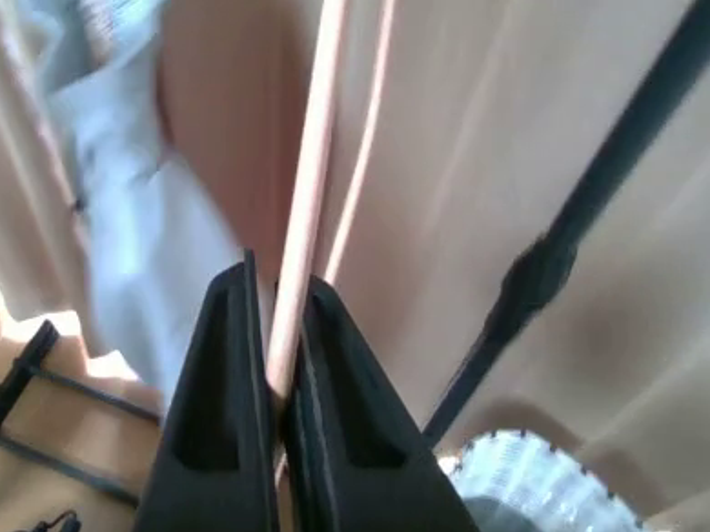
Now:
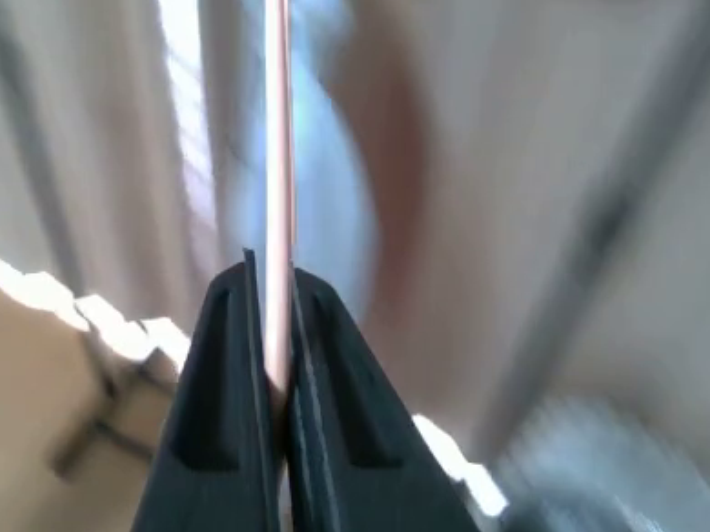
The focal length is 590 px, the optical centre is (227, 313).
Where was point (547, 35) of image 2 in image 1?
[467, 18]
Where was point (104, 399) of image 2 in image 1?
out of view
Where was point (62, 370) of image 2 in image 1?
out of view
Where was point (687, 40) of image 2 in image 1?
[650, 36]
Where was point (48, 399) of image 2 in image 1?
out of view
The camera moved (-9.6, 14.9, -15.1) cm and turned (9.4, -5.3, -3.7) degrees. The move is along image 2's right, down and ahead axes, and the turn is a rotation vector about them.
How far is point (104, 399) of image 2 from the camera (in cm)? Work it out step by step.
Match in image 1: out of view, so can't triangulate
Estimated depth: about 134.6 cm
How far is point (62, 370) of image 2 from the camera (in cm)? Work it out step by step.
Match in image 1: out of view, so can't triangulate
Estimated depth: about 141.0 cm
